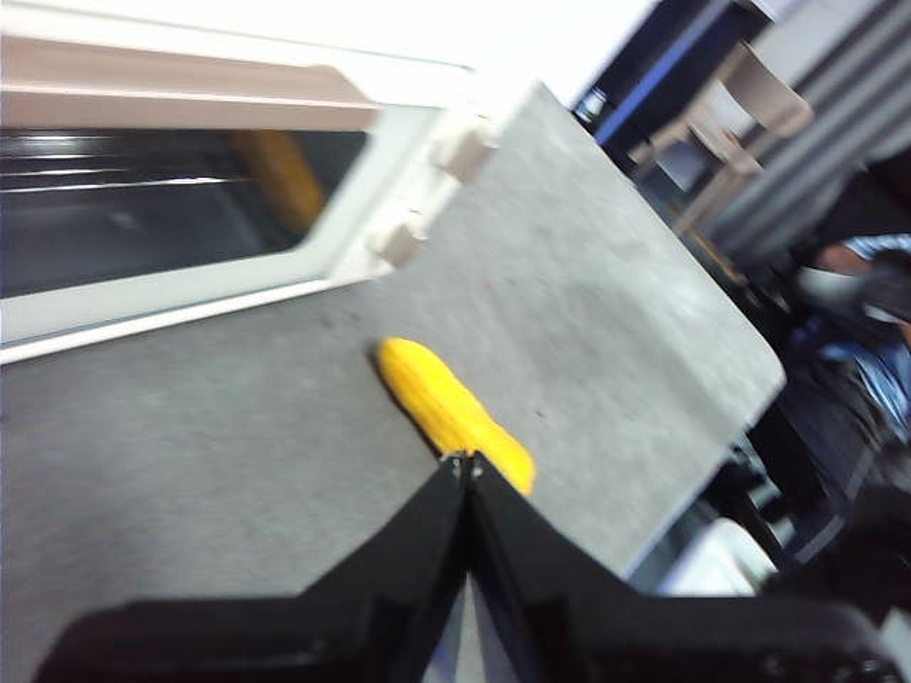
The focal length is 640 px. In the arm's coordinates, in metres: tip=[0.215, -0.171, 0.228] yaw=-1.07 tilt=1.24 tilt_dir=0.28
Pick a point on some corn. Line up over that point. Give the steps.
Corn: at (449, 409)
Spot straight below the gripper: below the image
Gap right in the image ≈ 0.095 m
Gap up in the image ≈ 0.197 m
Image right, in the arm's axes = (cos(yaw), sin(yaw)) = (cos(-1.07), sin(-1.07)) = (0.480, -0.877)
Image up, in the arm's axes = (-sin(yaw), cos(yaw)) = (0.877, 0.480)
Move = gap right · image right + gap up · image up = 0.095 · (0.480, -0.877) + 0.197 · (0.877, 0.480) = (0.218, 0.011) m
New position = tip + move = (0.215, -0.171) + (0.218, 0.011) = (0.433, -0.160) m
Length of the move = √(0.218² + 0.011²) = 0.218 m
Lined up already (within 0.02 m)? 0.218 ≥ 0.02, so no
